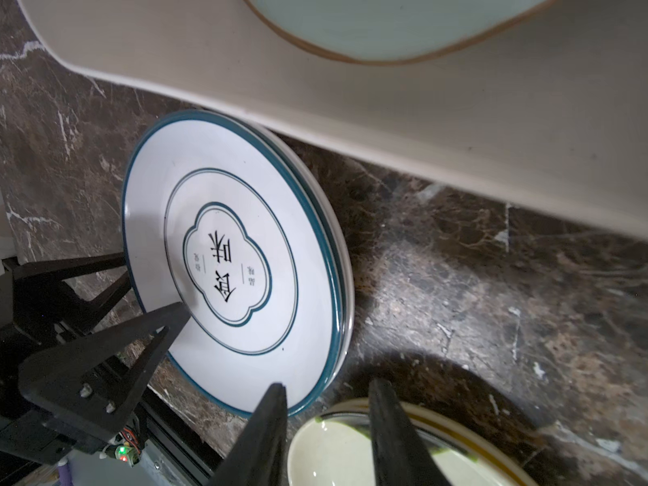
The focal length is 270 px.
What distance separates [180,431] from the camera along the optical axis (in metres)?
0.316

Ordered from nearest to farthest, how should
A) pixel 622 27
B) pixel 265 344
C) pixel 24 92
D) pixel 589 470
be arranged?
pixel 622 27
pixel 589 470
pixel 265 344
pixel 24 92

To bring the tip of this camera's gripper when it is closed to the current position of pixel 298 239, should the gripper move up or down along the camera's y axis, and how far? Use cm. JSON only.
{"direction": "up", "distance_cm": 5.1}

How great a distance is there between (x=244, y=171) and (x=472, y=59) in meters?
0.111

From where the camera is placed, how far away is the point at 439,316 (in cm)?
13.5

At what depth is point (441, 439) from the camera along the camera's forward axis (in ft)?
0.408

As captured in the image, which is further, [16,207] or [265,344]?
[16,207]

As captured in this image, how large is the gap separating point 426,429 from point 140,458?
431mm

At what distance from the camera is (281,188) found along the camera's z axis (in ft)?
0.426

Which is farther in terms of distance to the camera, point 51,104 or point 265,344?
point 51,104

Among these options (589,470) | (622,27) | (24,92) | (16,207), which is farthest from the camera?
(16,207)

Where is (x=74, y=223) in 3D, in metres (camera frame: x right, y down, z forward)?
(-0.282, -0.021, 0.313)

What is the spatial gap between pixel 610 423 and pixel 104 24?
0.266 m

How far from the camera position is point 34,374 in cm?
13.6

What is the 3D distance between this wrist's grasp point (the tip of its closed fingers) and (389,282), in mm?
67

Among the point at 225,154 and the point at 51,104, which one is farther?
the point at 51,104

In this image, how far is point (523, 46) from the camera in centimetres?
9.3

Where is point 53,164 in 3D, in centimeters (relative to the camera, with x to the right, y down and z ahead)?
(-29.7, -8.1, 30.3)

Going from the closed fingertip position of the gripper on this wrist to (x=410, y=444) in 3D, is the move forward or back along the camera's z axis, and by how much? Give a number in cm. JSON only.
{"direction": "back", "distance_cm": 3.0}

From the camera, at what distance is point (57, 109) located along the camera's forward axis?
0.269m

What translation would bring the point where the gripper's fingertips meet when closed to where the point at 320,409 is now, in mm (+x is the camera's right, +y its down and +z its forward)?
(-3, 60, 97)

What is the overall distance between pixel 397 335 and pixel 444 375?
0.029 m

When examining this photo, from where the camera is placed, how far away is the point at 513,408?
0.128 metres

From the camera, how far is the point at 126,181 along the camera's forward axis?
0.618 ft

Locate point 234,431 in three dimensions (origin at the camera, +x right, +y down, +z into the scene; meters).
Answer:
(-0.083, 0.164, 0.256)

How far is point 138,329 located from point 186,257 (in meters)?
0.052

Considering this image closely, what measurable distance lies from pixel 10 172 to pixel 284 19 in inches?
18.40
